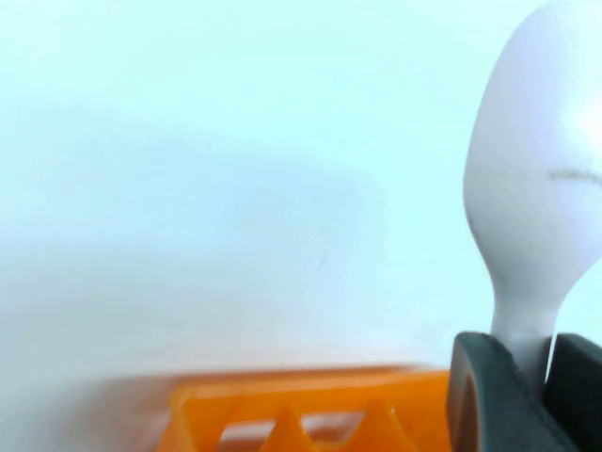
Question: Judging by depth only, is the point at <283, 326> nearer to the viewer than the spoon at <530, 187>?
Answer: no

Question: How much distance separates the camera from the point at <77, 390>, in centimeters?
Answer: 28.4 cm

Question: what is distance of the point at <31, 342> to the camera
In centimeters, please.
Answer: 25.8 cm

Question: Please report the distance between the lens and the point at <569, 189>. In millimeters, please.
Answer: 108 mm

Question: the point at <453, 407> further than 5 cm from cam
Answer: yes

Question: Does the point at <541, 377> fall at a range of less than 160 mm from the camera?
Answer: yes

